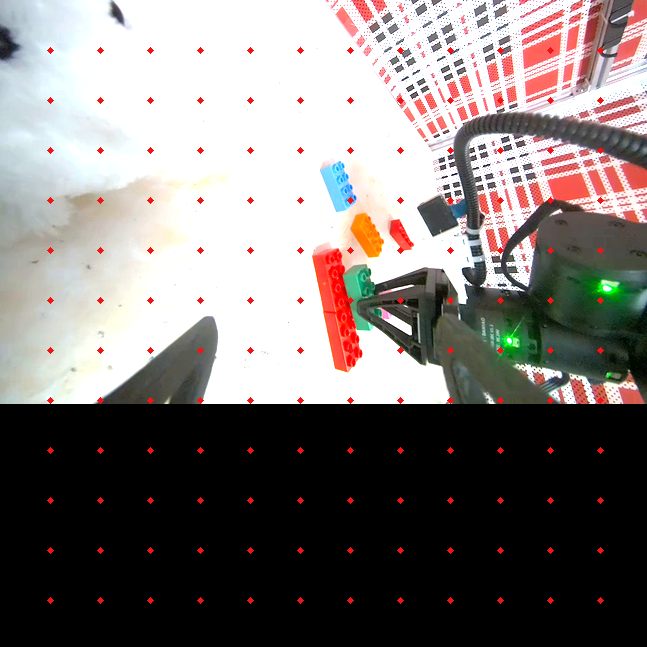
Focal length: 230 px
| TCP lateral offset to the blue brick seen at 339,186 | right: 1.8 centimeters |
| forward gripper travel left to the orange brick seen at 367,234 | 22.8 centimeters |
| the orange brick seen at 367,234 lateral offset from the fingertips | right: 6.4 centimeters |
